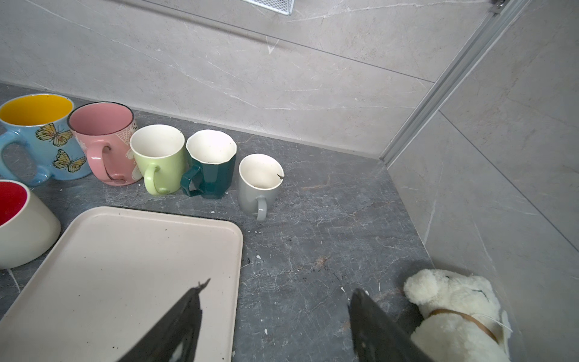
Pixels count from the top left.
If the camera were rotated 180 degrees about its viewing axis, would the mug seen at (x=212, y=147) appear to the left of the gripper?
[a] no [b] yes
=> [a]
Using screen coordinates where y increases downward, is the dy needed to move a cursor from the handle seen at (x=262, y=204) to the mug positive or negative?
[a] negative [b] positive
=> [a]
